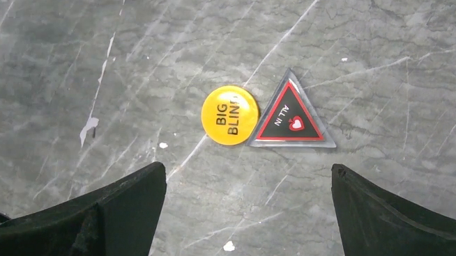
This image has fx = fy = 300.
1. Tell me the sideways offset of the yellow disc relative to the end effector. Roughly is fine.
2 cm to the left.
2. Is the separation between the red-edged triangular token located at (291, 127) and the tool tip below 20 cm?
Yes.
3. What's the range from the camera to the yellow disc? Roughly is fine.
Approx. 25 cm.
